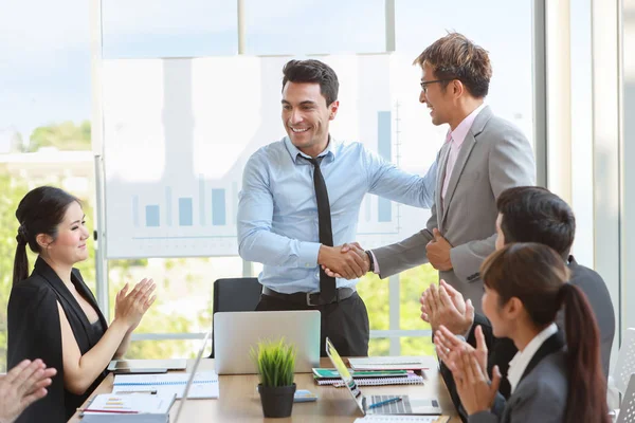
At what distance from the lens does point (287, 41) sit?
211 inches

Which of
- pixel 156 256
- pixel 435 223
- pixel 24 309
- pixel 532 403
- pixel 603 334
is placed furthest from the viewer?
pixel 156 256

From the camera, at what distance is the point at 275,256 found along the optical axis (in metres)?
3.79

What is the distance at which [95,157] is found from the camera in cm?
524

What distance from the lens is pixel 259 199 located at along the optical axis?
390 cm

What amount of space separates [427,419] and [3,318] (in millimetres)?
3846

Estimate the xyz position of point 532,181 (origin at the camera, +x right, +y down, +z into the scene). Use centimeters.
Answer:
(86, -12, 340)

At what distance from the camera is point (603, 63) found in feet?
14.0

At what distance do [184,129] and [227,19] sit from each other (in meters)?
0.79

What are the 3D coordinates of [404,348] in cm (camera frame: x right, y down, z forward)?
(57, 89, 553)

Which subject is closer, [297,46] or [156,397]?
[156,397]

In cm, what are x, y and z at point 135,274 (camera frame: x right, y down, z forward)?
(-116, 40, 545)

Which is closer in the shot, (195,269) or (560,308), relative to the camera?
(560,308)

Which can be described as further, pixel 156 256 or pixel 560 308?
pixel 156 256

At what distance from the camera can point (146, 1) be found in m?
5.35

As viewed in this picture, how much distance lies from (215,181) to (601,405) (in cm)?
347

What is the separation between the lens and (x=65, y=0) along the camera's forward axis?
5355mm

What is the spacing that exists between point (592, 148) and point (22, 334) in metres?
2.98

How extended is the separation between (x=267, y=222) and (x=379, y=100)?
4.93ft

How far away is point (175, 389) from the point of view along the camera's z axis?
2.90m

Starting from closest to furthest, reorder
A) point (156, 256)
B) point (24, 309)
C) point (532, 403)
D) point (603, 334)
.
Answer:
point (532, 403) < point (603, 334) < point (24, 309) < point (156, 256)

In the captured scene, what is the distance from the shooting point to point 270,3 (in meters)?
5.36

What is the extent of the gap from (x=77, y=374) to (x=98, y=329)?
1.11 feet
